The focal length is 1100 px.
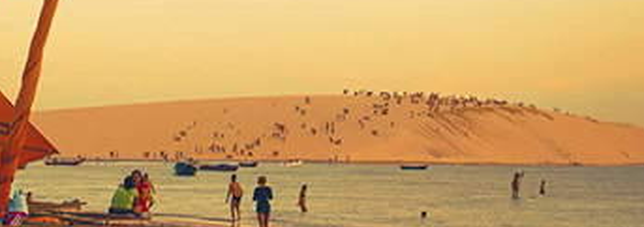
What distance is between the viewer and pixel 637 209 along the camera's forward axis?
72.7 metres

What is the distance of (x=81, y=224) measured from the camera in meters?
20.1

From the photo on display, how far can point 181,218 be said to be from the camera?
46796mm

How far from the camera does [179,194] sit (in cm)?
7718

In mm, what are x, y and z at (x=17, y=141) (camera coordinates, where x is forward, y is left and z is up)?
(12615, 3509, -324)

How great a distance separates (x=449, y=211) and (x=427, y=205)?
648 centimetres

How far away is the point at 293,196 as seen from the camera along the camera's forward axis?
78.7 m

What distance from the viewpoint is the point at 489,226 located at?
164 feet

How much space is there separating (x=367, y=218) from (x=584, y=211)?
818 inches

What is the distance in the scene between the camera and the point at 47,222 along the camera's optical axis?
2053cm

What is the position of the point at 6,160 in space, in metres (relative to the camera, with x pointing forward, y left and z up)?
(12.52, 3.61, -0.54)

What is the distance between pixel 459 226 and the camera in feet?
161

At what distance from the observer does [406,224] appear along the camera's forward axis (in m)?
49.3

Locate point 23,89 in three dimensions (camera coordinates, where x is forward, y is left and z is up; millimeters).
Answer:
(12628, 3443, 282)
